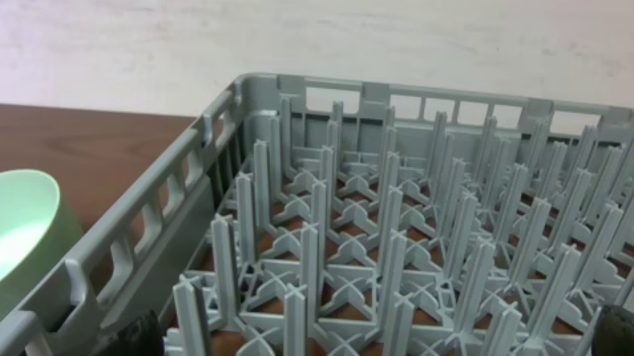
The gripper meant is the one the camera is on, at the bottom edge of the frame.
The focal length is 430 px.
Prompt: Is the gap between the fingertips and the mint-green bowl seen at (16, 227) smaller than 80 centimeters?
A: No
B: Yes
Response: B

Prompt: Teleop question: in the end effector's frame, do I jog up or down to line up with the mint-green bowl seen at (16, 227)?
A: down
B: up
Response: A

